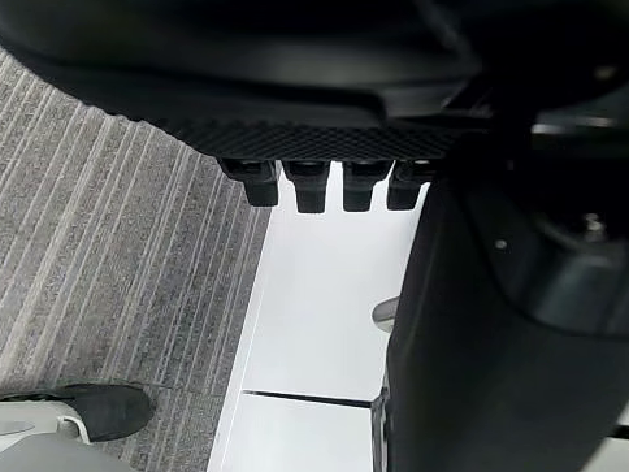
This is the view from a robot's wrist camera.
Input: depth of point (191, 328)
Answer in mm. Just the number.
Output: 573
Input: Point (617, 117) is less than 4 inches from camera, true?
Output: yes
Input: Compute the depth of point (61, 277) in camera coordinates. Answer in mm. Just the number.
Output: 533
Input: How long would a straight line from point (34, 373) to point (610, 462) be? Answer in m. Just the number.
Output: 0.591
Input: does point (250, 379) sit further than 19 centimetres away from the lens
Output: yes
